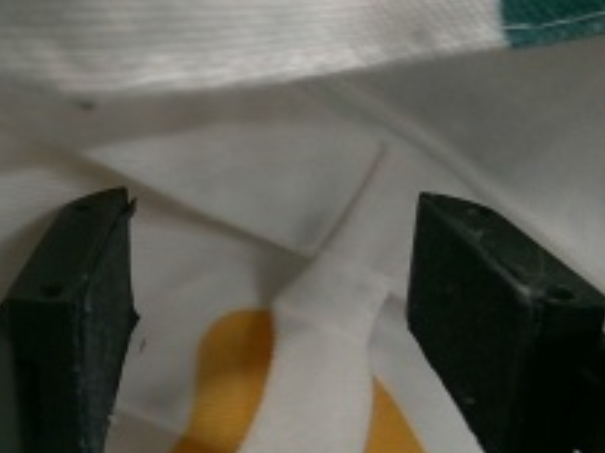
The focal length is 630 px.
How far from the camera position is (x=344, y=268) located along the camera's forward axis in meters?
0.14

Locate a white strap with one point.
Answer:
(318, 437)

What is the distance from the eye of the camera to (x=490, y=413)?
0.09 m

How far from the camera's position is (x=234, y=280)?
0.446ft

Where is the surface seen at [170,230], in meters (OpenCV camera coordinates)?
(-0.026, 0.001, 0.121)

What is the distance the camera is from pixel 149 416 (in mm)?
135

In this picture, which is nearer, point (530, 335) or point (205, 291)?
point (530, 335)

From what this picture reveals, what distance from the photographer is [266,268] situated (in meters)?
0.14

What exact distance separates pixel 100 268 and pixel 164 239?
0.04 metres

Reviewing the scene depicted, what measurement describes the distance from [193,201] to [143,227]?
0.43 inches

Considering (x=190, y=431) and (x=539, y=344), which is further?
(x=190, y=431)

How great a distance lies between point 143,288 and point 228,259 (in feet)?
0.07

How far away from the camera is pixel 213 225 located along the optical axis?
0.416 feet

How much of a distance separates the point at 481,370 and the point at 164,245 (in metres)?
0.06

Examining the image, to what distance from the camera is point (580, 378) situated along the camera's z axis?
7.9cm

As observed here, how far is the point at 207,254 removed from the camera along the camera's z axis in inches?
5.08

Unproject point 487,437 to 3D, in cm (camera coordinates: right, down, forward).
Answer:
(2.3, 2.7, 8.6)

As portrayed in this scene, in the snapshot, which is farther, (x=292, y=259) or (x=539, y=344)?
(x=292, y=259)
